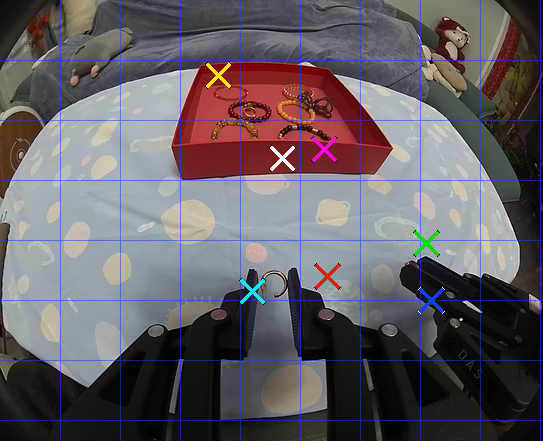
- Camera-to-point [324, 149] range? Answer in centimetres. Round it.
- Approx. 20 centimeters.
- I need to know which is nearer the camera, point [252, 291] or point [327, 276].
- Point [252, 291].
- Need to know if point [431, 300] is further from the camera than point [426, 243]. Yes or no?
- No.
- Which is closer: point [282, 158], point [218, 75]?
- Point [282, 158].
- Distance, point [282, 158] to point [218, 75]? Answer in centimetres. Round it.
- Approx. 25 centimeters.
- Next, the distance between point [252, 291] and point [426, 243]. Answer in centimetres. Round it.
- Approx. 23 centimeters.
